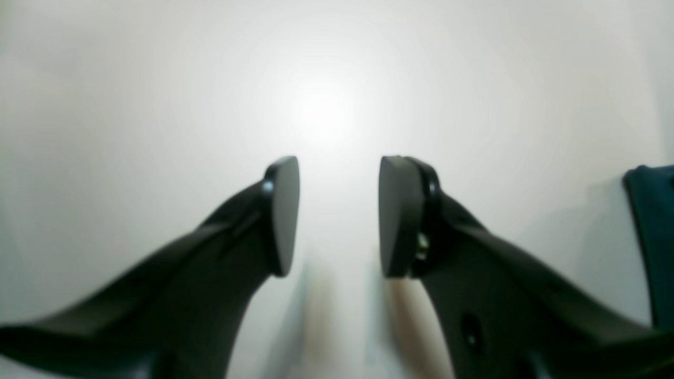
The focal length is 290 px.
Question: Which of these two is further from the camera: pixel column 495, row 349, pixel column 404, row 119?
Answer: pixel column 404, row 119

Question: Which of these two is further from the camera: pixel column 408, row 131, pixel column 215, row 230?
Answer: pixel column 408, row 131

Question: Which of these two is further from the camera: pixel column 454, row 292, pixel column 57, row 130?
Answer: pixel column 57, row 130

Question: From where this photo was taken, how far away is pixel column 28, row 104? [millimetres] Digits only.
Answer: 210

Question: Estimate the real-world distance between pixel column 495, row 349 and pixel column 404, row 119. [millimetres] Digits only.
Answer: 149

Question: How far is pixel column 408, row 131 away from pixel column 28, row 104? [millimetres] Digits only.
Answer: 281

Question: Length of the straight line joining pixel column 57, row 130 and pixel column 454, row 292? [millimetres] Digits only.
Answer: 278

